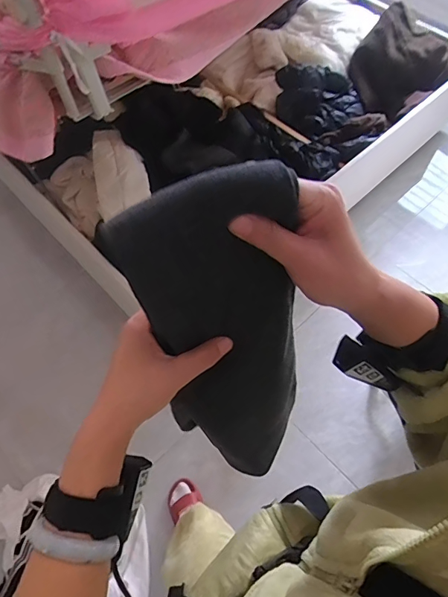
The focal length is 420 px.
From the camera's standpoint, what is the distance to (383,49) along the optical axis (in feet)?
5.785

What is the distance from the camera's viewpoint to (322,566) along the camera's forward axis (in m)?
0.348

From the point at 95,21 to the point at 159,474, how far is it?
1291 millimetres

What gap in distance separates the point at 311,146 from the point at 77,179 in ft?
2.870

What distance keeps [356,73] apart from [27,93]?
5.085 feet

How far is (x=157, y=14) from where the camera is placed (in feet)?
2.210

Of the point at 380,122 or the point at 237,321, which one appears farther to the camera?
the point at 380,122

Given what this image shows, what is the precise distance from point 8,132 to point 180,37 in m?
0.343

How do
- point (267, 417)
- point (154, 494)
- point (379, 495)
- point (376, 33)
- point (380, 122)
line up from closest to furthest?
point (379, 495), point (267, 417), point (154, 494), point (380, 122), point (376, 33)

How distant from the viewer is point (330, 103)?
1.697 m

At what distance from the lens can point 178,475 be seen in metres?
1.432

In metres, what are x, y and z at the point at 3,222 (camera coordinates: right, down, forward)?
(-1.236, -0.427, 2.358)

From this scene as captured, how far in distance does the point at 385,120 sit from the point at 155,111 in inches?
33.81

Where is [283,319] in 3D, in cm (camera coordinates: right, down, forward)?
(5.2, 1.8, 36.6)

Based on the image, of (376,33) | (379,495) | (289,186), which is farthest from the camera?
(376,33)

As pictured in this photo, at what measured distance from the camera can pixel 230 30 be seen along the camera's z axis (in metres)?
0.808

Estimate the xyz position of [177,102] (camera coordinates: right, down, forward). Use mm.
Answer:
(-185, -779, 1672)

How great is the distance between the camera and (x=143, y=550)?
1291 mm

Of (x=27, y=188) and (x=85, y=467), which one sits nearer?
(x=85, y=467)

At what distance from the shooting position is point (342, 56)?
1808 mm

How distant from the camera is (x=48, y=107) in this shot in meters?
0.685

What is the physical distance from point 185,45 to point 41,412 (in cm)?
175.2

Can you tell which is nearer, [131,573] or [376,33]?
[131,573]
